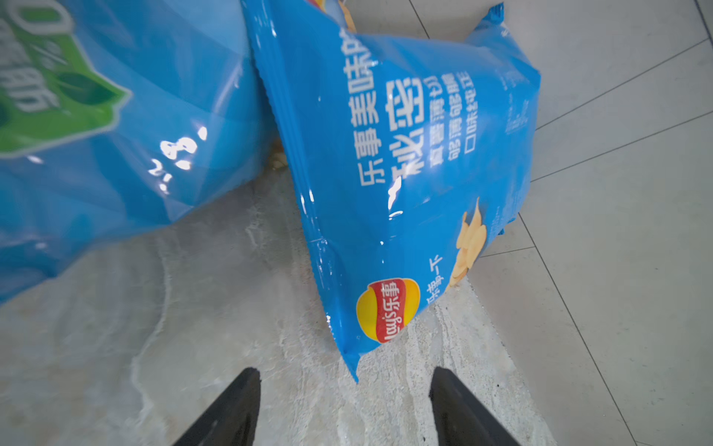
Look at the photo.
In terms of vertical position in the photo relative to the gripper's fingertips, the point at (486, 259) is further up.
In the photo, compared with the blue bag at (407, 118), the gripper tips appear lower.
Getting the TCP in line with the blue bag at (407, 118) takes 2 cm to the right and 8 cm up.
